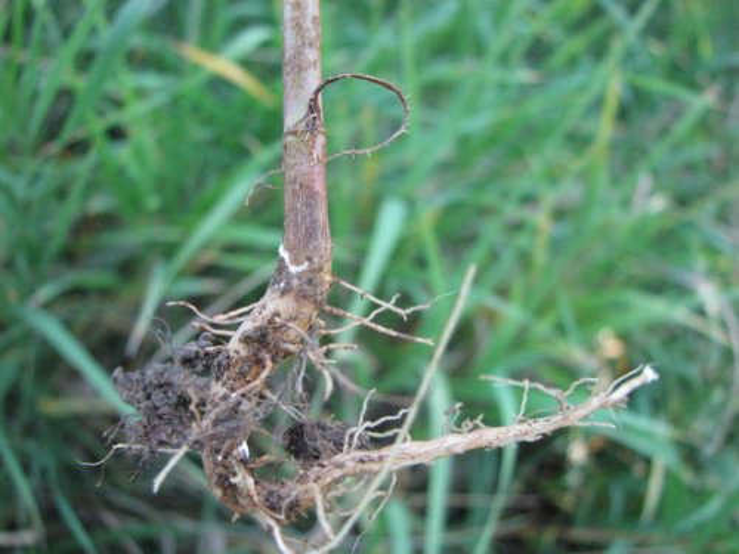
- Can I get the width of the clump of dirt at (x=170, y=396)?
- 1.9 cm.
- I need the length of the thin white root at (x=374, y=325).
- 2.1 cm.
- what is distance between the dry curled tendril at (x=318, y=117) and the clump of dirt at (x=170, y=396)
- 5.6 cm.
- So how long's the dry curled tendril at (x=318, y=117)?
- 3.3 cm.
